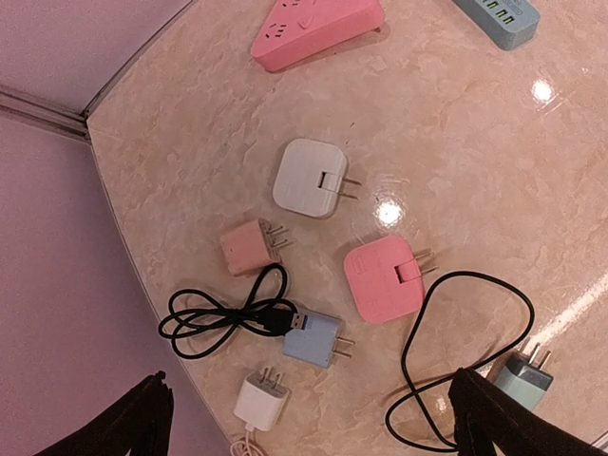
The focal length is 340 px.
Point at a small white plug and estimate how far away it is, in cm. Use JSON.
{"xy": [262, 396], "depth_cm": 27.9}
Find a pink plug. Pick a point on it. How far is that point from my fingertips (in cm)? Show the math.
Where the fingertips would meet: at (309, 394), depth ≈ 9.4 cm
Pink plug: at (383, 271), depth ≈ 26.3 cm
Forward = object depth - fingertip depth = 26.3 - 9.4 = 16.9 cm
Right of the fingertips ≈ 6.1 cm
Down from the fingertips ≈ -1.7 cm
Total distance = √(forward² + right² + down²) = √(16.9² + 6.1² + (-1.7)²) = 18.0 cm
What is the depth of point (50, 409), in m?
0.209
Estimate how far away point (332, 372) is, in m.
0.286
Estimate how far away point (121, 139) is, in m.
0.400
